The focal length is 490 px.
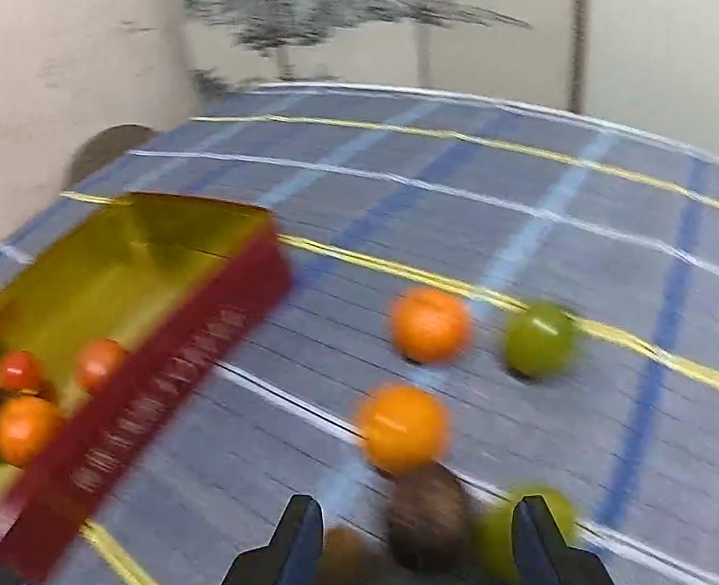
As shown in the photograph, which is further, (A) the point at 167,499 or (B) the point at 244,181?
(B) the point at 244,181

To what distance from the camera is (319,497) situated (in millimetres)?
188

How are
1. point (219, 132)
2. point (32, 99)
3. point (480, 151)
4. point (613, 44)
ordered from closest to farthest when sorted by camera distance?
point (480, 151)
point (219, 132)
point (613, 44)
point (32, 99)

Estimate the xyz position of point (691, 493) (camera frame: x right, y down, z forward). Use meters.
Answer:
(0.137, 0.078, 0.157)

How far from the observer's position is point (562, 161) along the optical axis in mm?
404

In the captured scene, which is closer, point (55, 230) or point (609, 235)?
point (609, 235)

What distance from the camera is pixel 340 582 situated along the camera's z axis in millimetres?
157

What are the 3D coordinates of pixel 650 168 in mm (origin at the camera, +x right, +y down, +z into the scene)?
(261, -126, 389)

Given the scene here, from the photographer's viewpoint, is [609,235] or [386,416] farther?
[609,235]

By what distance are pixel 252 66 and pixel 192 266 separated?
140.8 cm

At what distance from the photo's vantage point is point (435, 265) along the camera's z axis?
0.299 meters

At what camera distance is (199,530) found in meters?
0.182

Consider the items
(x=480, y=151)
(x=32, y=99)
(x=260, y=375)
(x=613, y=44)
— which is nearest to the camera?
(x=260, y=375)

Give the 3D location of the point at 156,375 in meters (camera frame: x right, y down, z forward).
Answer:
(-0.095, 0.035, 0.215)

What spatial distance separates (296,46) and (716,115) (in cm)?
114.6

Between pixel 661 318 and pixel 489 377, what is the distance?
111mm

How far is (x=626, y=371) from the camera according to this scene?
213mm

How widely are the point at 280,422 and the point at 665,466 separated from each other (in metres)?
0.175

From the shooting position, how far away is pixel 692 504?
15.3 cm

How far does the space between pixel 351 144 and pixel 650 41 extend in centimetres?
56.5

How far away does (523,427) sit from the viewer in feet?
0.654

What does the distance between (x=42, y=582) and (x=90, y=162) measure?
5.452 ft

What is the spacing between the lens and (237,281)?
0.825 feet
